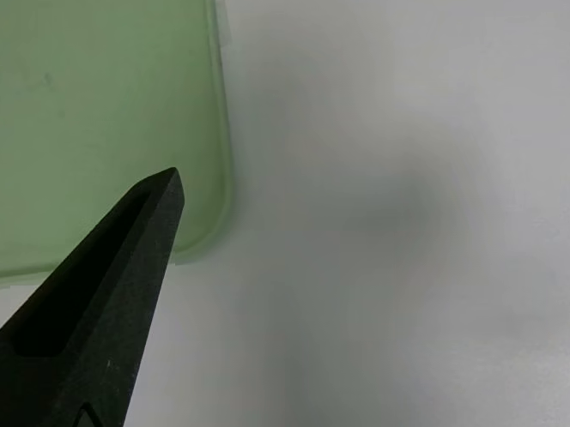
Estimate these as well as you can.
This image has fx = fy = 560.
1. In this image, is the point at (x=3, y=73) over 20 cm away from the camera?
yes
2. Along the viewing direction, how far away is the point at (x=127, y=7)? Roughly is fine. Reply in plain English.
Seen from the camera, the point at (x=127, y=7) lies at a depth of 32 cm.
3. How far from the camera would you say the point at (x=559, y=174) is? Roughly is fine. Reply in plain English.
From the viewpoint of this photo, the point at (x=559, y=174) is 25 cm away.
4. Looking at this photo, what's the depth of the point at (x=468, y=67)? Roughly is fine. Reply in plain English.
The depth of the point at (x=468, y=67) is 27 cm.
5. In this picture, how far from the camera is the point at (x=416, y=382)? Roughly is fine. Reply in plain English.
Looking through the camera, the point at (x=416, y=382) is about 26 cm away.
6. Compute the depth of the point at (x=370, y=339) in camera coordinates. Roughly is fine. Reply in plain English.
The range from the camera to the point at (x=370, y=339) is 27 cm.
